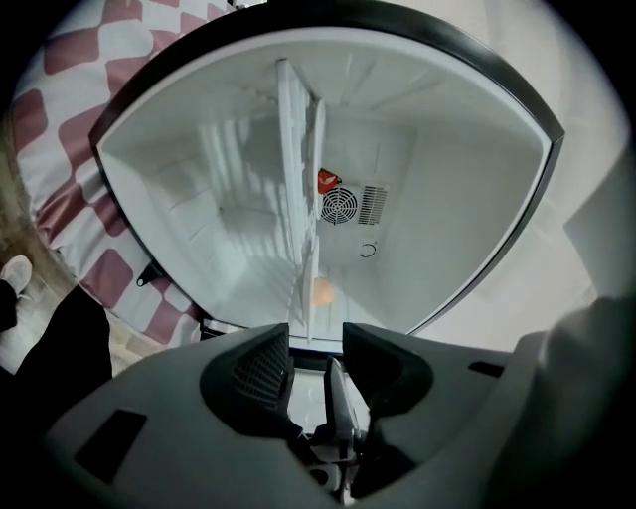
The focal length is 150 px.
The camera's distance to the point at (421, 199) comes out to 209 mm.
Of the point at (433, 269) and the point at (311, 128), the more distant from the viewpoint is the point at (433, 269).
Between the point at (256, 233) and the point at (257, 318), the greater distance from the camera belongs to the point at (256, 233).
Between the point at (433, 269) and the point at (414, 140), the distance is 221 mm.
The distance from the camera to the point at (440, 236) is 170 mm.
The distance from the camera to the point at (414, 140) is 198 mm.
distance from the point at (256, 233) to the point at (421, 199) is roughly 359 mm
